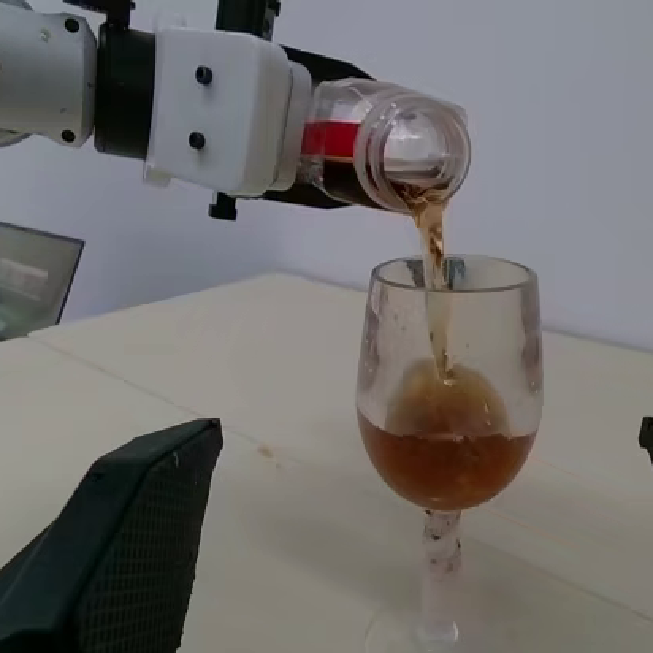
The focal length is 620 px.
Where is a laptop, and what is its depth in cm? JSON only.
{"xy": [30, 265], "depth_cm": 105.8}
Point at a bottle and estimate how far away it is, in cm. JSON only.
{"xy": [382, 141], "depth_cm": 20.8}
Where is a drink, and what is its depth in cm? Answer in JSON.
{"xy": [446, 450], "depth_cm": 21.5}
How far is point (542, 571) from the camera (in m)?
0.349
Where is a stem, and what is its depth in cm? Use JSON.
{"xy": [442, 546], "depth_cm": 26.7}
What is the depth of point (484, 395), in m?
0.213
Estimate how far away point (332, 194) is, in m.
0.233
